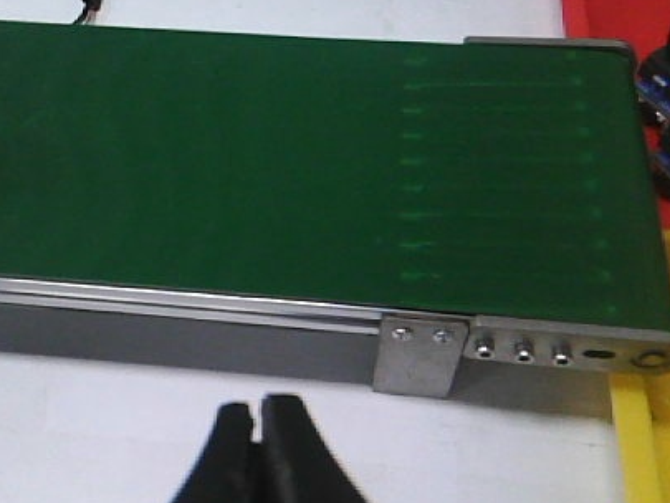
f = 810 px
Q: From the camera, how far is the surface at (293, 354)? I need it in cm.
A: 35.4 cm
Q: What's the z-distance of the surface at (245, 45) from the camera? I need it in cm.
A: 39.2 cm
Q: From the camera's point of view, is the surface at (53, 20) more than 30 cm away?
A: yes
